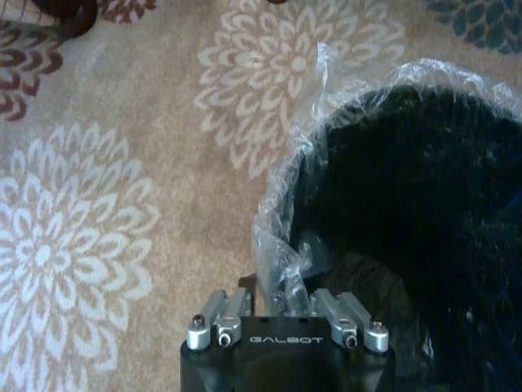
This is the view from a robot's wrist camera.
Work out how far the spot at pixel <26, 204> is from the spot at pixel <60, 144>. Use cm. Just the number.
11
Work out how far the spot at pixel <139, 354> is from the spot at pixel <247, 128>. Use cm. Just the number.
35
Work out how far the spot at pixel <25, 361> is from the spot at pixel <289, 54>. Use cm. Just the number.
64
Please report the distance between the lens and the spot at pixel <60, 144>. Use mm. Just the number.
563
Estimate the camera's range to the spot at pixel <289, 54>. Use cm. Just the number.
58
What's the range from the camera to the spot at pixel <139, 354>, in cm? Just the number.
41
